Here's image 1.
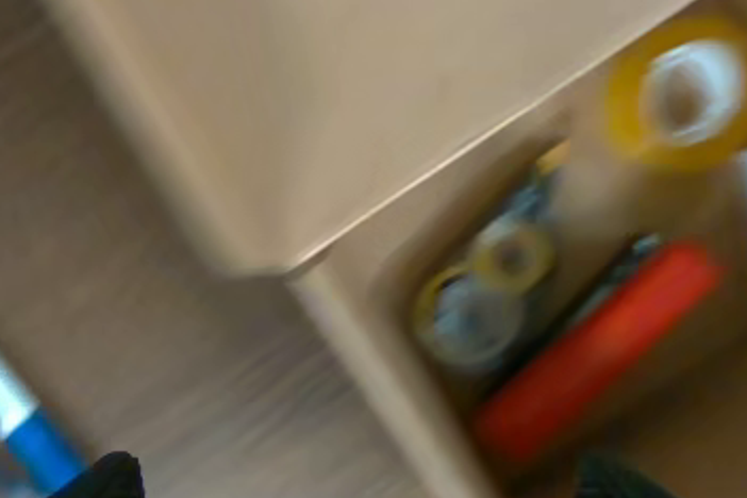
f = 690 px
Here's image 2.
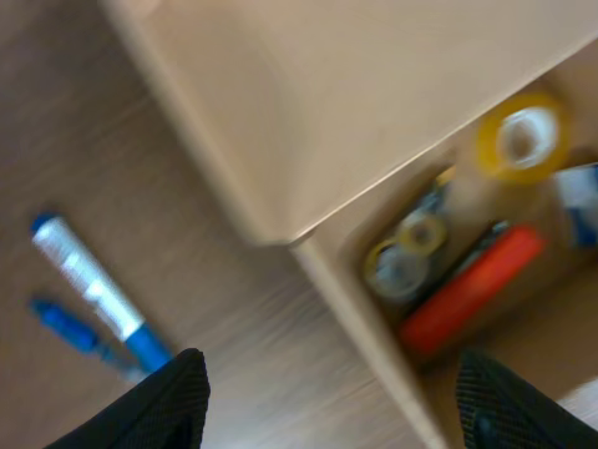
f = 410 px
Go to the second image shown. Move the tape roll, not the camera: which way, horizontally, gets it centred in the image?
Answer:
left
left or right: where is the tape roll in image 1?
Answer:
right
